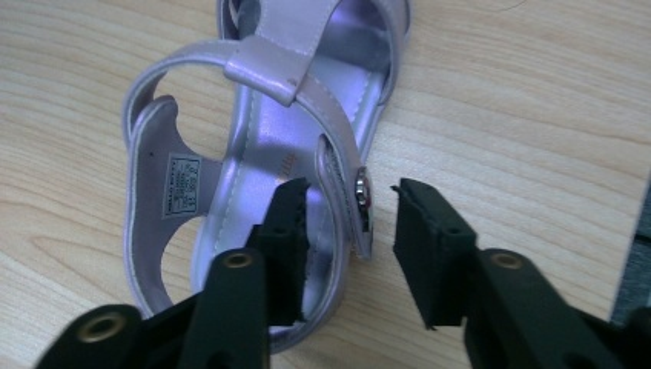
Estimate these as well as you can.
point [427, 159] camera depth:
13.5 centimeters
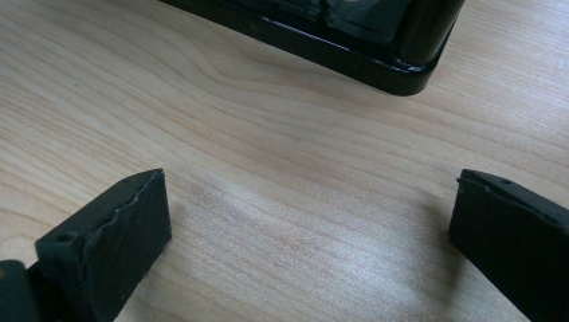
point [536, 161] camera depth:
10.7 centimeters
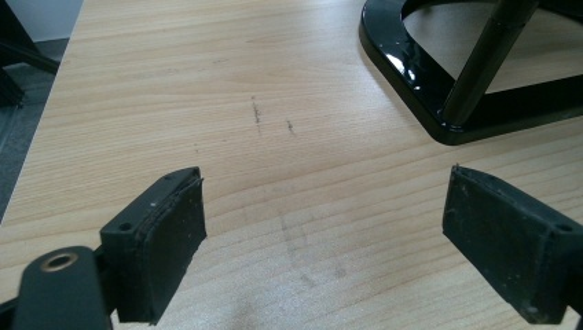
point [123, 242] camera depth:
6.2 centimeters
